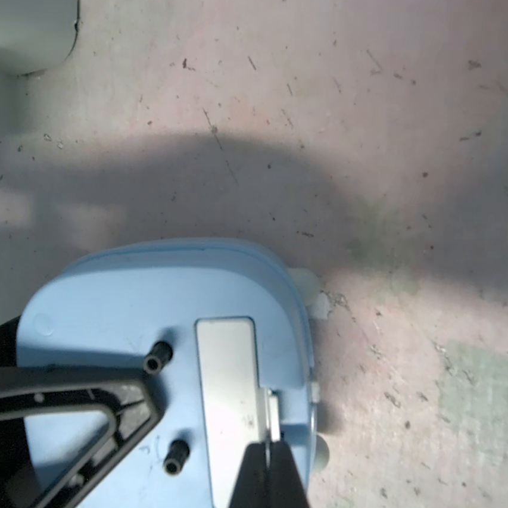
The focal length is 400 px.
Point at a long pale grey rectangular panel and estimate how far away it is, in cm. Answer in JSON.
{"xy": [227, 386], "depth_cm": 11.7}
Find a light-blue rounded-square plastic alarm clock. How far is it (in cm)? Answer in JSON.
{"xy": [109, 329], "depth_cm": 12.1}
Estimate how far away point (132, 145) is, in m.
0.171
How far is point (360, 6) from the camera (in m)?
0.127
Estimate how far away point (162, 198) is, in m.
0.169
